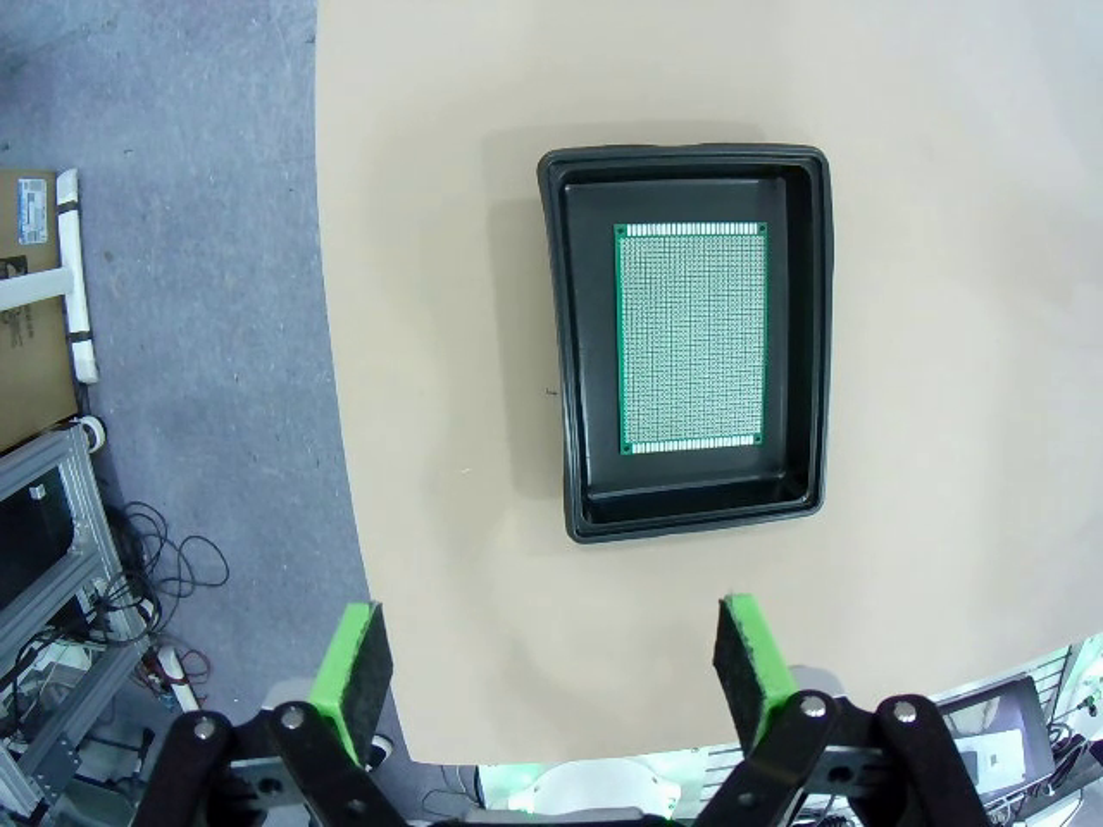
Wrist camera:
<question>How long does the dotted green board measure from end to end? Measure in centimeters. Roughly is fine. Leave out the unit.</question>
<answer>12</answer>
<question>Could you estimate how far the black tray is from the camera? Measure in centimeters. Roughly is fine. Leave out the unit.</question>
<answer>33</answer>
